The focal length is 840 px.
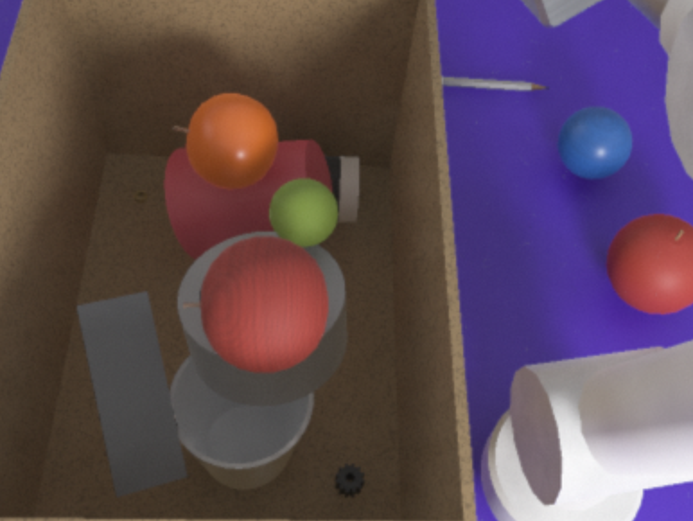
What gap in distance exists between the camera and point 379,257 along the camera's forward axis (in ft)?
2.292

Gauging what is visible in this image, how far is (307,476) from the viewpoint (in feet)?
1.963

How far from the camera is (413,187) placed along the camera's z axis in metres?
0.580

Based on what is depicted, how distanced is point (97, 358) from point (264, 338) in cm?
11.7

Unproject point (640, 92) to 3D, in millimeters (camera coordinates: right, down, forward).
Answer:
(294, -168, 824)

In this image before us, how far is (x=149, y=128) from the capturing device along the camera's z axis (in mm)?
707

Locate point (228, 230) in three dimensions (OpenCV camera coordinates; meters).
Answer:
(-0.084, -0.021, 0.604)

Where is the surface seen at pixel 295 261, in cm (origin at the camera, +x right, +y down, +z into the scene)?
(-2.7, 0.0, 43.6)

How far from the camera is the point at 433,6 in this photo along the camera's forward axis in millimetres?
547

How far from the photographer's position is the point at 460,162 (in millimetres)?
762

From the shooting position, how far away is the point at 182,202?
23.54 inches

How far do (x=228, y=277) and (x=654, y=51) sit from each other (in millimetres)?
617

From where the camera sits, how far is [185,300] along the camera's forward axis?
50.8 cm

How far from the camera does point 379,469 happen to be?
604 millimetres
